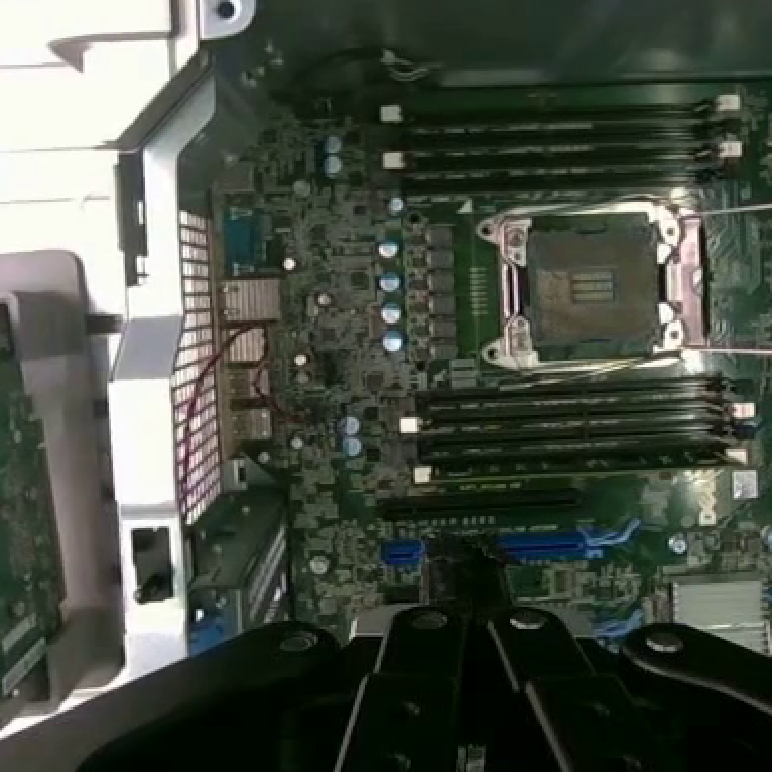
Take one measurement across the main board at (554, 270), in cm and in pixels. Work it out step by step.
Real size ≈ 23.6 cm
Edge pixels: (550, 87), (562, 604)
Apparent size = sqrt((562 - 550)^2 + (604 - 87)^2) = 517 px
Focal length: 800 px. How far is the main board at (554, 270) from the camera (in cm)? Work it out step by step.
Depth = focal length * real size / apparent size = 800 * 23.6 / 517 = 36.5 cm
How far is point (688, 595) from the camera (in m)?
0.36
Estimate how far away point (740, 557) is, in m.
0.37
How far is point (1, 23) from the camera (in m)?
0.37
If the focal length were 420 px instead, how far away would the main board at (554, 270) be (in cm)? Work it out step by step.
Depth = focal length * real size / apparent size = 420 * 23.6 / 517 = 19.2 cm
